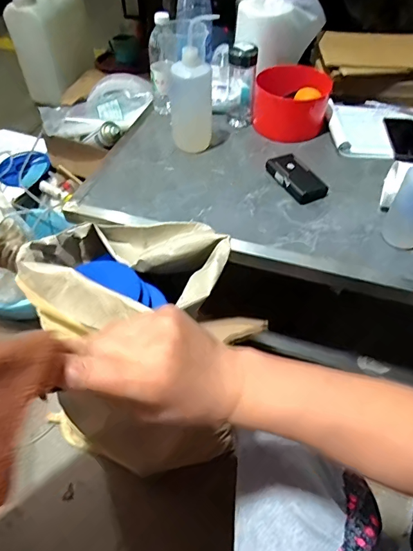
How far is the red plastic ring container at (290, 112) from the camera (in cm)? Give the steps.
Edge pixels: (254, 90), (332, 90)
Real size ≈ 18.4 cm
Apparent size = 332 - 254 = 78 px
Focal length ≈ 400 px
Distance from the camera = focal length × real size / apparent size = 400 × 18.4 / 78 = 94.4 cm
